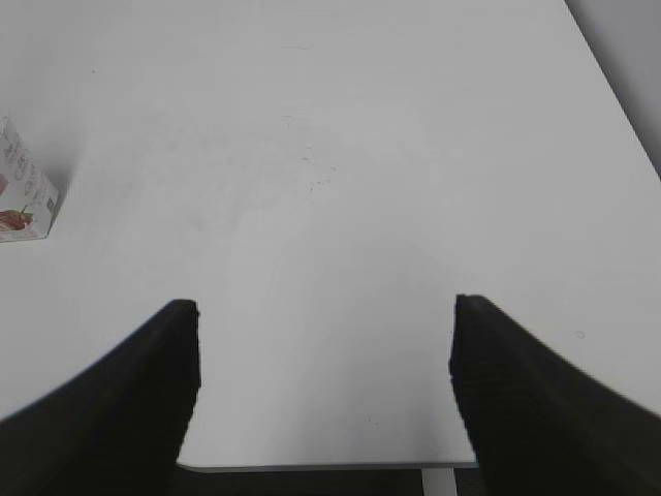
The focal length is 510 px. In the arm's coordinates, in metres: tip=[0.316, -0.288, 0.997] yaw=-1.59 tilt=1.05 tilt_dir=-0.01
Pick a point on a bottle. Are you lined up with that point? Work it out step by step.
Bottle: at (22, 203)
Spot straight below the gripper: (327, 490)
Offset right in the picture ≈ -0.228 m
Offset up in the picture ≈ 0.194 m
Picture right, in the arm's axes = (cos(yaw), sin(yaw)) = (cos(-1.59), sin(-1.59)) = (-0.019, -1.000)
Picture up, in the arm's axes = (-sin(yaw), cos(yaw)) = (1.000, -0.019)
Move = offset right * picture right + offset up * picture up = -0.228 * (-0.019, -1.000) + 0.194 * (1.000, -0.019) = (0.198, 0.224) m
Goal = tip + move = (0.316, -0.288) + (0.198, 0.224) = (0.514, -0.064) m
Distance to move = sqrt(0.198^2 + 0.224^2) = 0.299 m
Lined up (within 0.02 m)? 0.299 >= 0.02, so no
